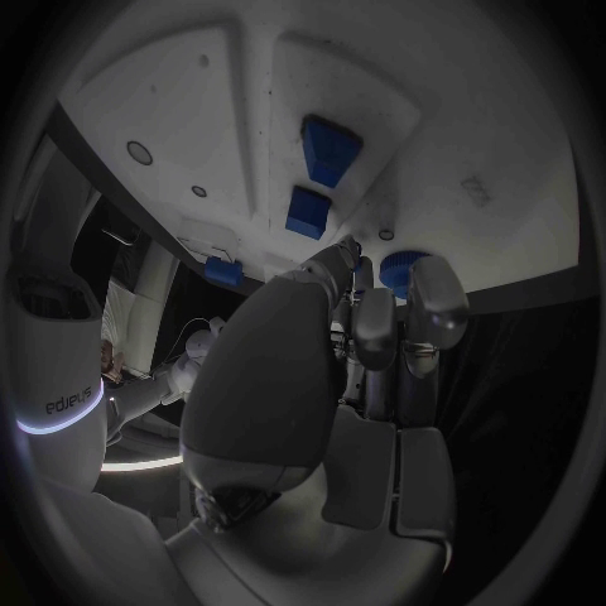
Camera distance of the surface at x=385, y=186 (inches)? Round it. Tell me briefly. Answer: The distance between the lens and the surface at x=385, y=186 is 3 in.
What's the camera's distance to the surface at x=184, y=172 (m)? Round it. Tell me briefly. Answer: Relative to the camera, the surface at x=184, y=172 sits at a depth of 0.08 m.
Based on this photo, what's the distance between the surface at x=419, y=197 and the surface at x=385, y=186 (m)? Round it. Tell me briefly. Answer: The surface at x=419, y=197 and the surface at x=385, y=186 are 0.02 m apart.
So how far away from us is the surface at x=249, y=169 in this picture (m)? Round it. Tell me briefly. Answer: Measured from the camera, the surface at x=249, y=169 is 0.09 m away.
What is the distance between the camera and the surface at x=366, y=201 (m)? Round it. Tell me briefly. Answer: The z-distance from the camera to the surface at x=366, y=201 is 0.09 m.
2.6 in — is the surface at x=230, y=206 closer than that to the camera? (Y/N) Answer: N
